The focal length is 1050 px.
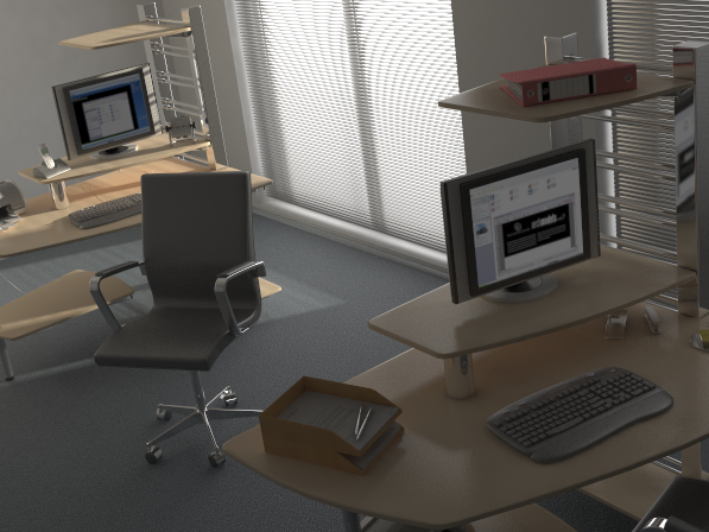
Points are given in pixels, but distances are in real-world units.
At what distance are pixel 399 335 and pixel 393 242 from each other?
294 centimetres

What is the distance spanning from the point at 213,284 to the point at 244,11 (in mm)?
2616

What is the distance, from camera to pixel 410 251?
584 cm

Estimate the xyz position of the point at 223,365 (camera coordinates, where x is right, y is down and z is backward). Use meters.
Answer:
(-0.62, 0.47, -4.96)

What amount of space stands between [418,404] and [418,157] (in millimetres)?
2721

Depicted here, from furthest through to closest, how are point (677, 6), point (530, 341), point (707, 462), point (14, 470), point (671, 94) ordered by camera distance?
point (14, 470)
point (677, 6)
point (707, 462)
point (530, 341)
point (671, 94)

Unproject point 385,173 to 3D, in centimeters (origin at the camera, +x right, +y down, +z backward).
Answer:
(17, -51, -581)

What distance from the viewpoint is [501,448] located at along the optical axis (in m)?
2.75

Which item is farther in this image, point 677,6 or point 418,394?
point 677,6

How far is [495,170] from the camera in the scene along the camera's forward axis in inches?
119

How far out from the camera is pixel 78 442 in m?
4.46

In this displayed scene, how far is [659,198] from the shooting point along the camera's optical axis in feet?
14.5

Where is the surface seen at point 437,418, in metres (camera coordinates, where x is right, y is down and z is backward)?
(0.23, 0.42, -2.92)

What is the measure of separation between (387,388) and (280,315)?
7.68ft

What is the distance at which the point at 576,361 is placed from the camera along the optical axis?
312 centimetres

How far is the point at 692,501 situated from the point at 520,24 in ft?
8.02

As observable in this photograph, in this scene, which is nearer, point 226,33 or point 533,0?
point 533,0

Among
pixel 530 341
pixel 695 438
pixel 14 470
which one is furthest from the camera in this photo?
pixel 14 470

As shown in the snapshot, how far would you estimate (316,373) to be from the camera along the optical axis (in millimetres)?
4777

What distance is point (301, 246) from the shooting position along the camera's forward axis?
6245 mm

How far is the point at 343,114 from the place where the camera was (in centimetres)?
593

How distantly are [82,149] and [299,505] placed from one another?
2.25 m

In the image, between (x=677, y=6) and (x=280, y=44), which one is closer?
(x=677, y=6)
